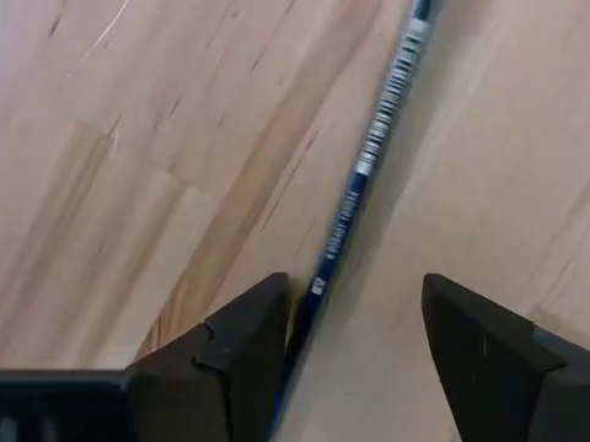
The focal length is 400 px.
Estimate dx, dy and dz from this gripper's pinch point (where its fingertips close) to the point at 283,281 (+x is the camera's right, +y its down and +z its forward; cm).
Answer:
(-2.1, -0.5, -0.9)

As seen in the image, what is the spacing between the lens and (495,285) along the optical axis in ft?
0.365

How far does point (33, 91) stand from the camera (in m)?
0.100

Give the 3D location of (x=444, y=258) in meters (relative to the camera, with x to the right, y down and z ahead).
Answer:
(0.042, 0.011, 0.110)

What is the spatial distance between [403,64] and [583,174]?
0.062 m

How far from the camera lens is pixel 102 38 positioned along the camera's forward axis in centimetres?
9.9

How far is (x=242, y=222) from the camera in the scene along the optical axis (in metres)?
0.106

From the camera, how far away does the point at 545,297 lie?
11.2 cm

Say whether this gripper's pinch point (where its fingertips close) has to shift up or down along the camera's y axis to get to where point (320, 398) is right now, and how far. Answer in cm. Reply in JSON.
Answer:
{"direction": "down", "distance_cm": 3.1}

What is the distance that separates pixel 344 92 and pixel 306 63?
12mm

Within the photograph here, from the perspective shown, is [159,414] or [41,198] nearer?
[159,414]

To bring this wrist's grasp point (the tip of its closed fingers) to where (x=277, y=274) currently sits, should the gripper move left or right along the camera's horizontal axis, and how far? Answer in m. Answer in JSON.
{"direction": "left", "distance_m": 0.023}

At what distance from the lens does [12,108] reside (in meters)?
0.100

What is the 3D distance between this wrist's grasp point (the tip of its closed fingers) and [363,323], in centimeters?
0.9

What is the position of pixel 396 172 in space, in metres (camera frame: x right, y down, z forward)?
(0.028, -0.013, 0.106)

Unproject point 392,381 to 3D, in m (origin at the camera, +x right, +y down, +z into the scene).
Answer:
(0.029, 0.047, 0.113)

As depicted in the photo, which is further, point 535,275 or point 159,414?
point 535,275

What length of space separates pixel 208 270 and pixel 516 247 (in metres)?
0.087

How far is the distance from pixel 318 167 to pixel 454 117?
0.129 ft

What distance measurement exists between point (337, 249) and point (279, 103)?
4.1cm

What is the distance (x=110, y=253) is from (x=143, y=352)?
2.8 cm

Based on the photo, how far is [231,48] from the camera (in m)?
0.101

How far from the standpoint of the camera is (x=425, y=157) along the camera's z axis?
0.348ft

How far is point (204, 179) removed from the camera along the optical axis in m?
0.104
